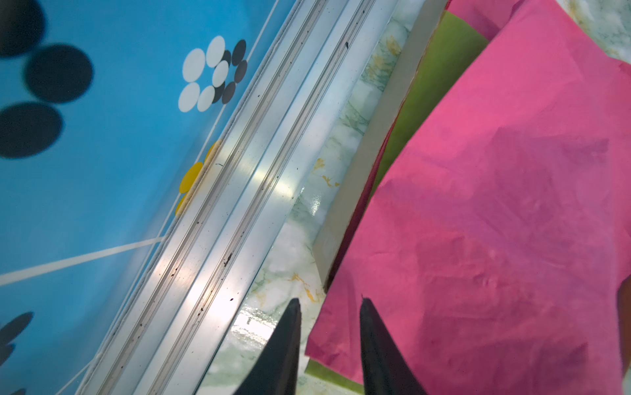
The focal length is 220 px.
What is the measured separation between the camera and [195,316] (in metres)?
0.17

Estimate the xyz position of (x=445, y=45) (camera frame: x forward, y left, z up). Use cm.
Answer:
(12.6, -6.8, 7.5)

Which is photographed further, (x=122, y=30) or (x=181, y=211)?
(x=181, y=211)

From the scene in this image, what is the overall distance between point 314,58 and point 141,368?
0.30 metres

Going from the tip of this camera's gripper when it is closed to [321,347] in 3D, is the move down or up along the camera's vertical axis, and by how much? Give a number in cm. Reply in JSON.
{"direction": "down", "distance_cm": 2.0}

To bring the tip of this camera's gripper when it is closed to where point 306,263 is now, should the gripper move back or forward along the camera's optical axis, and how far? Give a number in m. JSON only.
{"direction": "forward", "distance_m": 0.073}

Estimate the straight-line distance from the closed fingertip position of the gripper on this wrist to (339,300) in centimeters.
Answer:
1.7

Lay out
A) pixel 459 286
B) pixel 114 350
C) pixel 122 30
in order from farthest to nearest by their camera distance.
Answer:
pixel 114 350, pixel 459 286, pixel 122 30

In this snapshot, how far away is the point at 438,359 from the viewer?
0.10 metres

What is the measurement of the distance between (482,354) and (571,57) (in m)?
0.15

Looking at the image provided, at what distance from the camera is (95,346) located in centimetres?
17.7

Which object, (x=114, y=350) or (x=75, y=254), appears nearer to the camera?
(x=75, y=254)

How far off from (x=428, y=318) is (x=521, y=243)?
0.05 m

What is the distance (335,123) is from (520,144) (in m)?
0.11

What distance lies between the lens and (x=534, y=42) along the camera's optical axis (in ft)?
0.38

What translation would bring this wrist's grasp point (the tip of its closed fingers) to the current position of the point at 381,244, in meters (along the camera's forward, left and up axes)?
(0.019, -0.029, 0.022)

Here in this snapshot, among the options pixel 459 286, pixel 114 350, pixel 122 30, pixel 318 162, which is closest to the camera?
pixel 122 30

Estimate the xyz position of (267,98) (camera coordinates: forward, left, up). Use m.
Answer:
(0.206, 0.054, 0.076)

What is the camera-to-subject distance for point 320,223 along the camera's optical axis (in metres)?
0.17

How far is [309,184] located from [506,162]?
0.12 m

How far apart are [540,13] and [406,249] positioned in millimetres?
136

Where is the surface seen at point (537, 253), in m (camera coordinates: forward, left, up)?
(0.098, -0.094, -0.028)

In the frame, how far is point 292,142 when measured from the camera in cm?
17.9

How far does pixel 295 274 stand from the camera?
0.17 m

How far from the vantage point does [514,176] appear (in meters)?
0.11

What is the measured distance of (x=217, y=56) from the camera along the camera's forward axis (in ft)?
0.44

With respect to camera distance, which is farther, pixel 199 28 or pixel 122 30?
pixel 199 28
